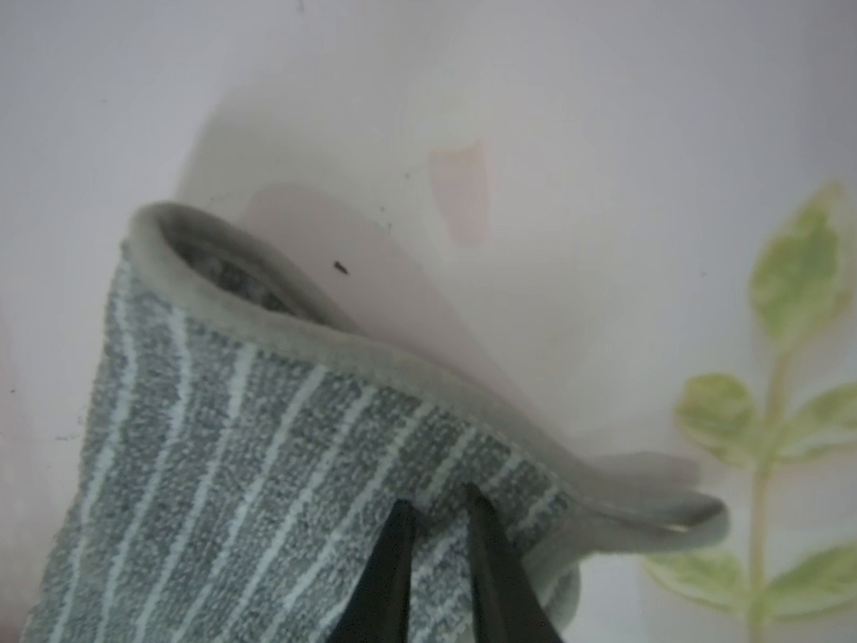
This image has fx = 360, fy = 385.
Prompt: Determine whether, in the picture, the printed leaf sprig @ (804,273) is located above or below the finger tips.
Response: above

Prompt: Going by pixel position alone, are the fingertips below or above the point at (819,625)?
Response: above

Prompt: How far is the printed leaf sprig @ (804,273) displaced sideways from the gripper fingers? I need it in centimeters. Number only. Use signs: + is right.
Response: +7.1

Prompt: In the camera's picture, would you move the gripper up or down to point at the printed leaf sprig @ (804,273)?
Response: up

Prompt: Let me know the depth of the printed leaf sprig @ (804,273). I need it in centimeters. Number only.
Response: 7.1

